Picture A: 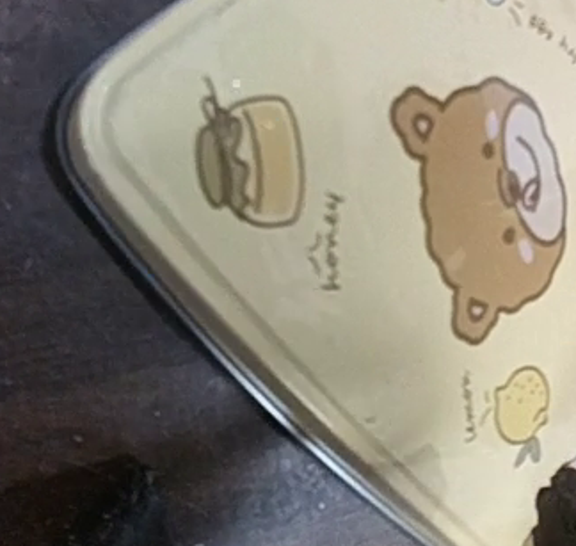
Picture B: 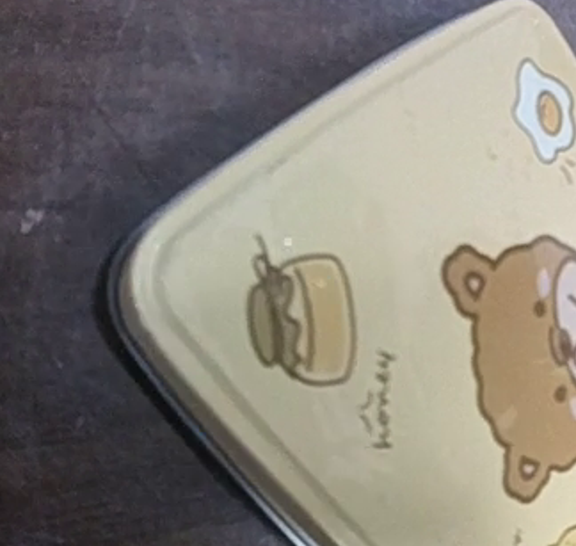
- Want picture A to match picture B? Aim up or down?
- Up.
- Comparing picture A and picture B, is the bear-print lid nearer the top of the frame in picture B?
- No.
